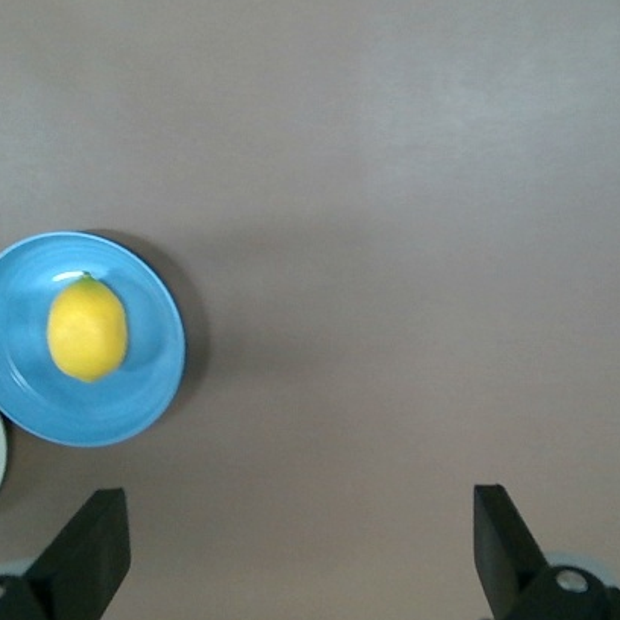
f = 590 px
1. After a 0.5 m push forward along its pointing axis, is the end effector still shy of the lemon?
no
2. Which way, and how far, should the hand shift sideways to be centered on the lemon?
left by 0.194 m
